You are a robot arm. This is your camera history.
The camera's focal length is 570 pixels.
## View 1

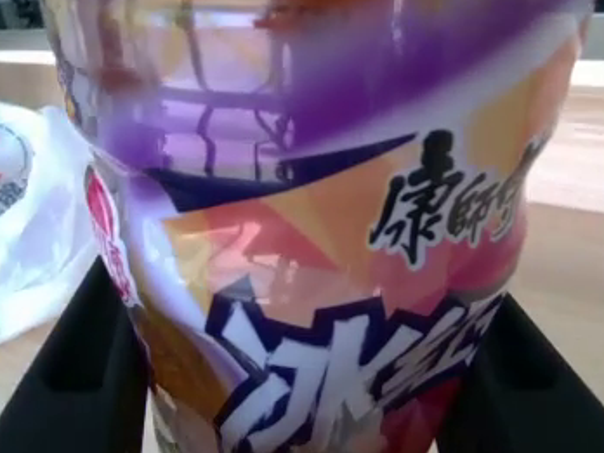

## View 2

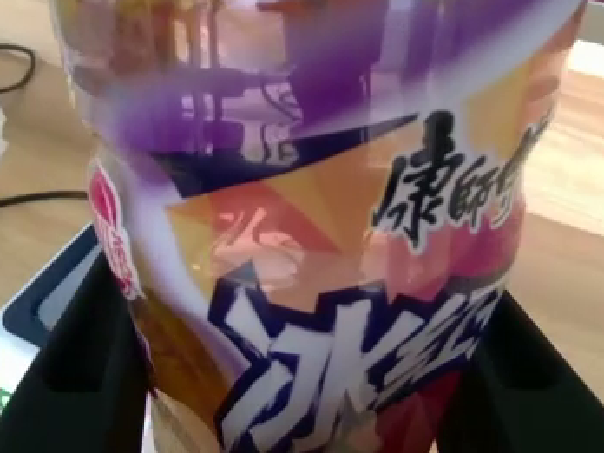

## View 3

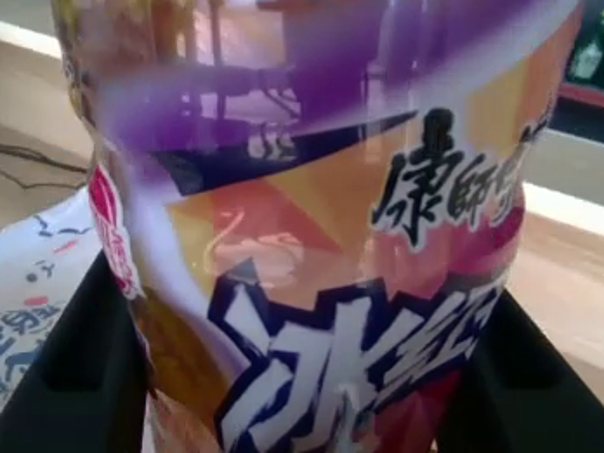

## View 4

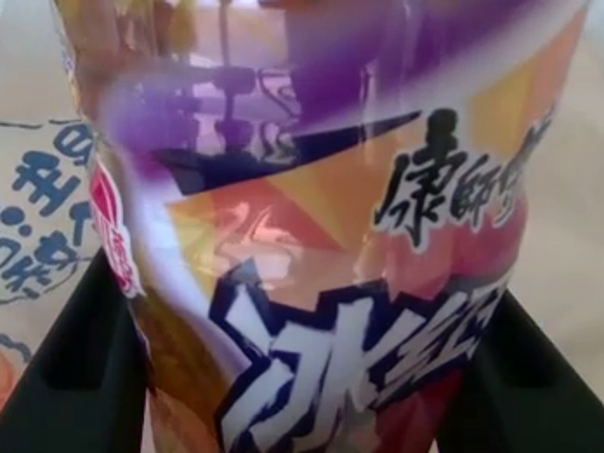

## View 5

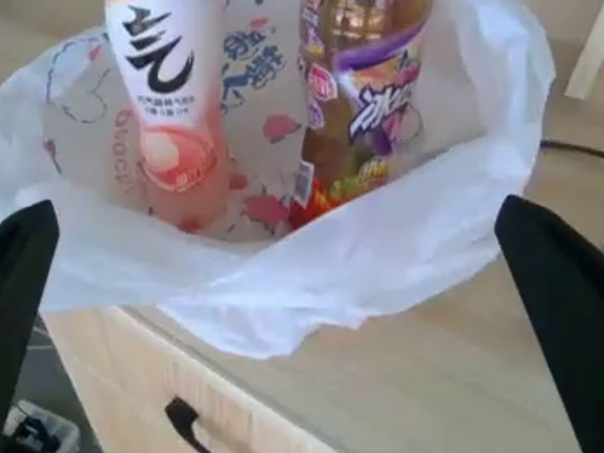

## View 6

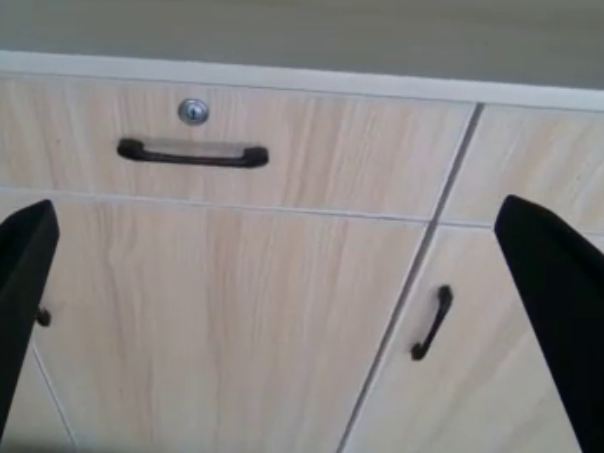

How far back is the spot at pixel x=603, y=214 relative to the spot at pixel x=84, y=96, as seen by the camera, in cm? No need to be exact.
13cm
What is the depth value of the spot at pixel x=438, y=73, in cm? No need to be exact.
45cm
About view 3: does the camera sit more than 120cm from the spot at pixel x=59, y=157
no
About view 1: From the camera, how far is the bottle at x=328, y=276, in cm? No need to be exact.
7cm
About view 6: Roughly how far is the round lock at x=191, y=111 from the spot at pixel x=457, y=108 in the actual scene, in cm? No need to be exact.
21cm
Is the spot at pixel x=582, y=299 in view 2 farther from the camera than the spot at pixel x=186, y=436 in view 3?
yes
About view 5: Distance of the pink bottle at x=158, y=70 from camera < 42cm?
yes
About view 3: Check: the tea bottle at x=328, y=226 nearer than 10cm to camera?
yes
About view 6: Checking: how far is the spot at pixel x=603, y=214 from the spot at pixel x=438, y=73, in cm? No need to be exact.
24cm
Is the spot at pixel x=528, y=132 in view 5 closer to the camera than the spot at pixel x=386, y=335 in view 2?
no
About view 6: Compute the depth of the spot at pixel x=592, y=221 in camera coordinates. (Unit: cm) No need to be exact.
58cm
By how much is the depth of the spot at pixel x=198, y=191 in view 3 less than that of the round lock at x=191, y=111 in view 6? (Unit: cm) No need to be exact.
40cm
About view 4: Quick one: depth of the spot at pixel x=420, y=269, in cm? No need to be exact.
7cm
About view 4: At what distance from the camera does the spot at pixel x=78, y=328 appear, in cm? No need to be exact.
9cm
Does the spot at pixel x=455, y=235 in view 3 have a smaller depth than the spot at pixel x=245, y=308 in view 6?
yes
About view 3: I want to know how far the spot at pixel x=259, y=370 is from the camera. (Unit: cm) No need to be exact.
7cm
